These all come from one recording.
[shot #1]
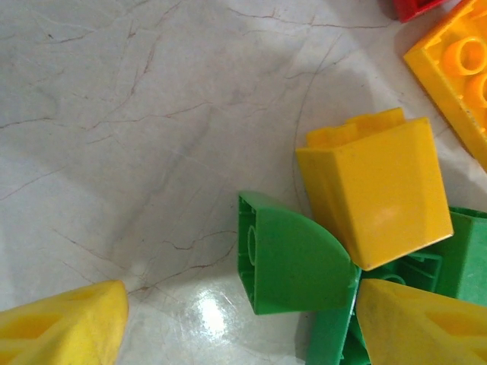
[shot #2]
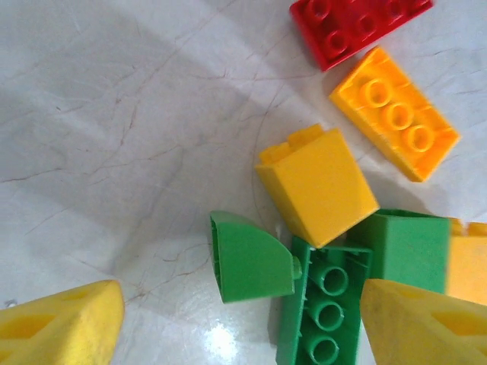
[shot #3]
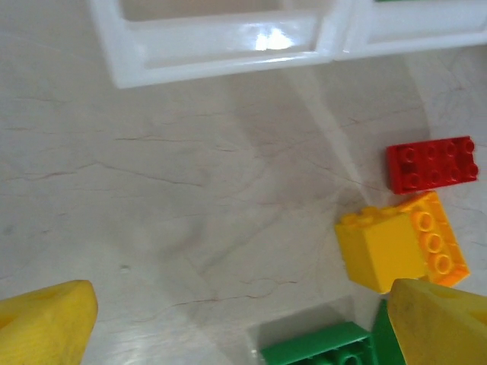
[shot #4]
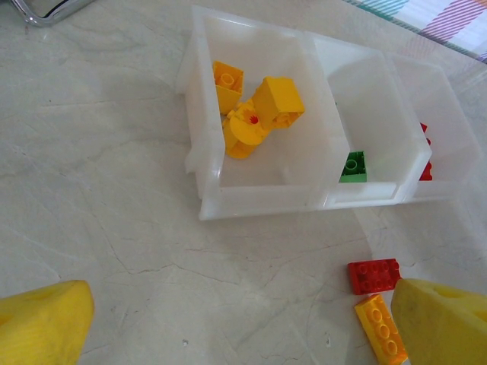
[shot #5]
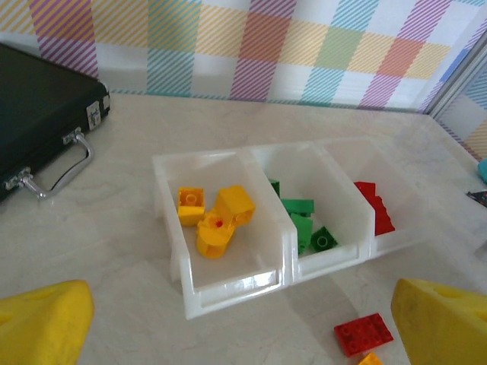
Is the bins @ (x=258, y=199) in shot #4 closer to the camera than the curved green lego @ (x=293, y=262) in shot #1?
No.
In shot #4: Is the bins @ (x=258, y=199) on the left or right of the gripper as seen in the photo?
Right.
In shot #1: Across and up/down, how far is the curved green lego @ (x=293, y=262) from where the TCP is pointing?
Right: 1.4 cm; up: 1.5 cm.
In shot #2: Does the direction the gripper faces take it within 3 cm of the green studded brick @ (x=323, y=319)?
No.
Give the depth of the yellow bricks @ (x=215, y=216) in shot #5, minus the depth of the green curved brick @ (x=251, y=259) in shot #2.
25.8 cm.
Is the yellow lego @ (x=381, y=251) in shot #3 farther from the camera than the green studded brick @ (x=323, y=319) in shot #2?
Yes.
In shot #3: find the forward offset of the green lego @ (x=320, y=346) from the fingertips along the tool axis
4.3 cm.
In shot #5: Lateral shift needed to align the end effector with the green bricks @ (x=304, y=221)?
Right: 8.8 cm.
